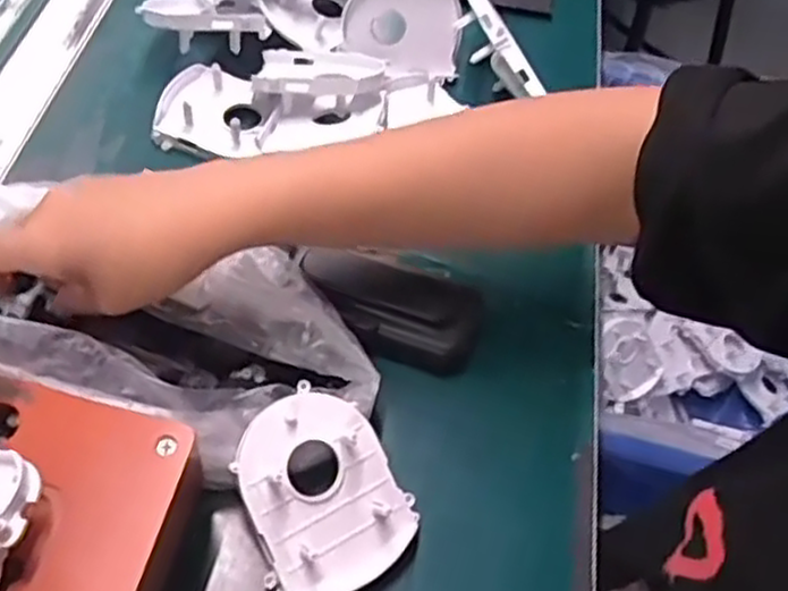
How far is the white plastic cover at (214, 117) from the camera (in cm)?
51.5
